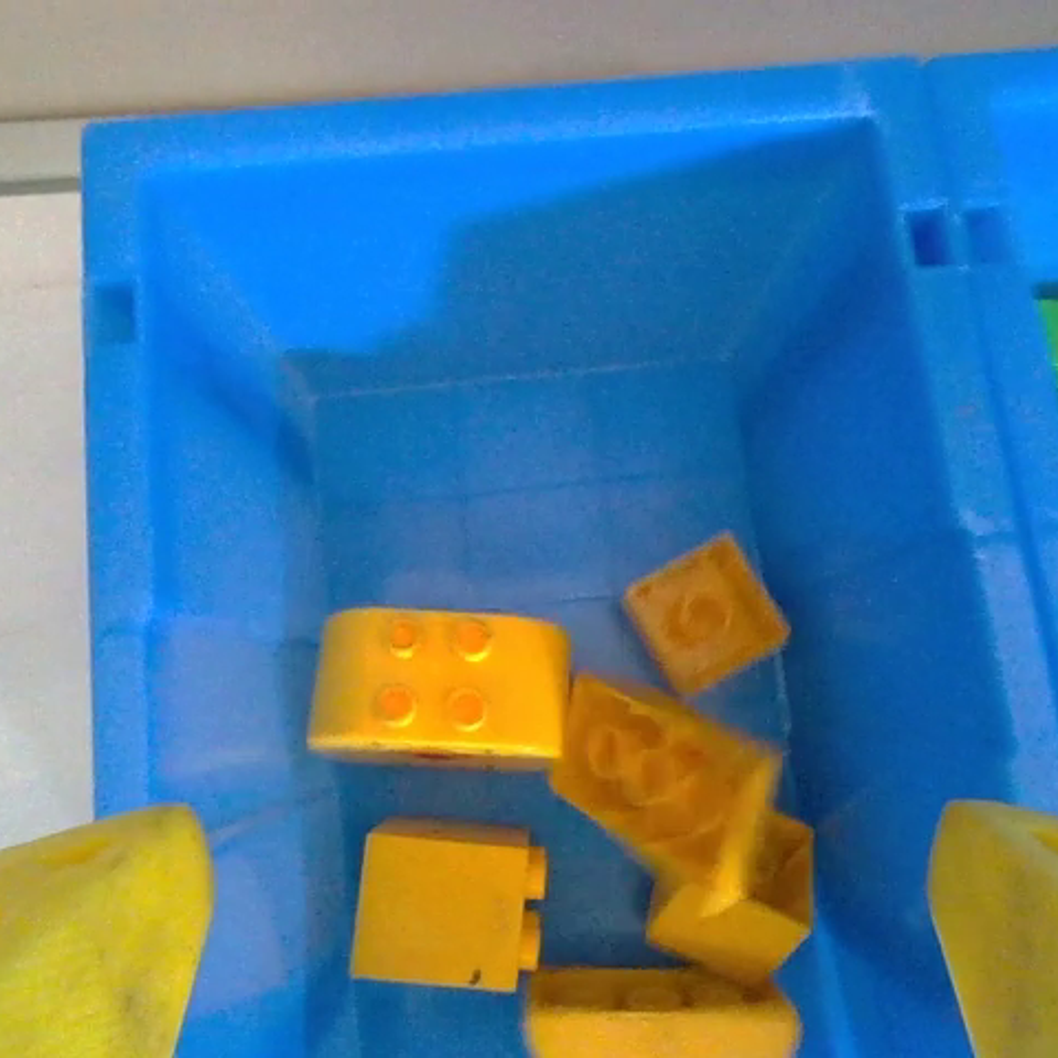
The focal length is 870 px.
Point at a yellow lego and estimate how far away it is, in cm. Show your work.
Location: (417, 684)
Endpoints: (316, 681), (565, 694)
Size in the image = √((565 − 316)² + (694 − 681)²) = 249 px
True size ≈ 5.9 cm
Distance = focal length × true size / size in the image = 870 × 5.9 / 249 = 20.6 cm
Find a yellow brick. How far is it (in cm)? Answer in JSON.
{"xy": [444, 915], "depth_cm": 20.0}
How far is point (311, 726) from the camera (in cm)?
20.4
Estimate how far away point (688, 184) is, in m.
0.169
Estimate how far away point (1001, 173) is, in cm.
15.6
